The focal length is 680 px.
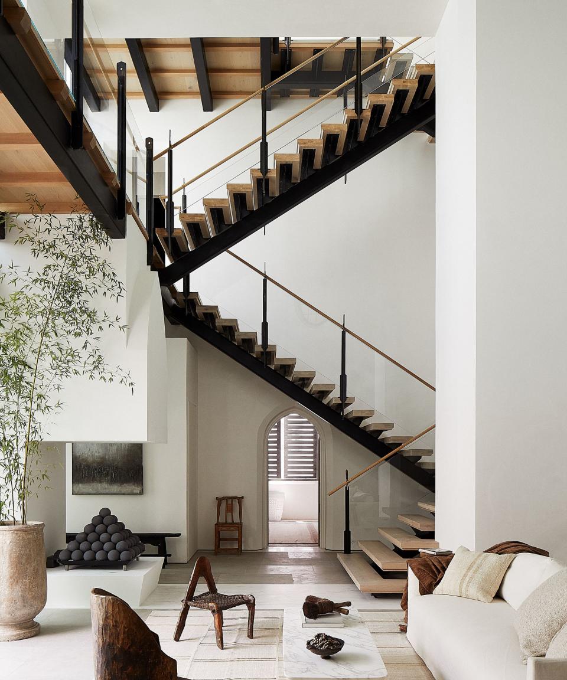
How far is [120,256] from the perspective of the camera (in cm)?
602

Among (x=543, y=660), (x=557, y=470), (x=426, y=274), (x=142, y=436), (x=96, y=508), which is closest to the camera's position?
(x=543, y=660)

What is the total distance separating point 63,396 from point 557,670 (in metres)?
4.59

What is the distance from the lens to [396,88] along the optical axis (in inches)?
274

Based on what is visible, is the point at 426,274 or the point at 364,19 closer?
the point at 364,19

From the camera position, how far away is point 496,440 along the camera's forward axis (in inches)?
204

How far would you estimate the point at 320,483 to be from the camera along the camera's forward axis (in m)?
9.80

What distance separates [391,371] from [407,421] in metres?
0.70

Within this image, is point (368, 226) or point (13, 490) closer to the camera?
point (13, 490)

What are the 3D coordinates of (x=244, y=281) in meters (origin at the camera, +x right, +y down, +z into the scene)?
(-0.52, -0.79, 9.13)

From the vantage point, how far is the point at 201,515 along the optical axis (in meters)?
9.43

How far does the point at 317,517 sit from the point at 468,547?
7.41 meters

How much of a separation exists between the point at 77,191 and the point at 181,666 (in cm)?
341

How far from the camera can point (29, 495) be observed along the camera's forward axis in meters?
6.21

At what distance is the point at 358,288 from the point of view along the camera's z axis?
1003 centimetres

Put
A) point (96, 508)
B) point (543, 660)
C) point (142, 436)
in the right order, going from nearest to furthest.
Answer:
point (543, 660) → point (142, 436) → point (96, 508)

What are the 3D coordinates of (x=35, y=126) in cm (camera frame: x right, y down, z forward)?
(-144, -124, 392)

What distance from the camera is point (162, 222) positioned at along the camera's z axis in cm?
756

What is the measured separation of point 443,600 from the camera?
4473mm

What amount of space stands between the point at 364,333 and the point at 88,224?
512 cm

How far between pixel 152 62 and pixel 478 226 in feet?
20.0

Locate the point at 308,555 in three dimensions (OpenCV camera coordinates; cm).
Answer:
(32, 285, 891)

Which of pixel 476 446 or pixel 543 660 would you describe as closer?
pixel 543 660
